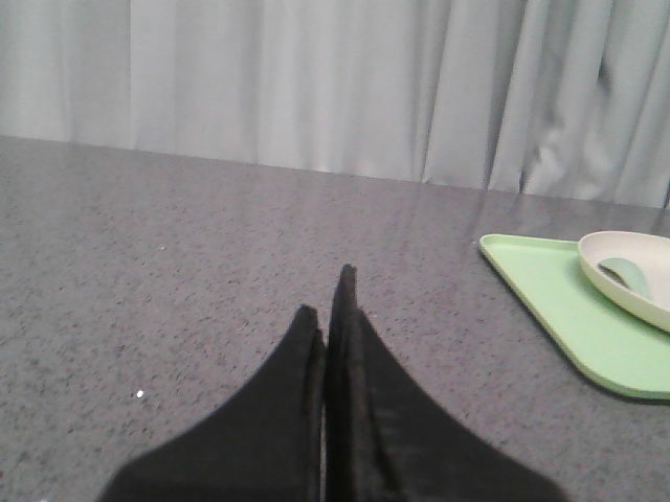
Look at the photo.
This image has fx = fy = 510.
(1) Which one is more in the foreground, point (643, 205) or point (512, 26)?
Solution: Point (512, 26)
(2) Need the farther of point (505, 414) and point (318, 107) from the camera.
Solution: Point (318, 107)
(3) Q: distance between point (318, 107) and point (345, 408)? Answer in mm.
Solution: About 709 mm
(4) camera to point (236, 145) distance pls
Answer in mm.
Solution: About 776 mm
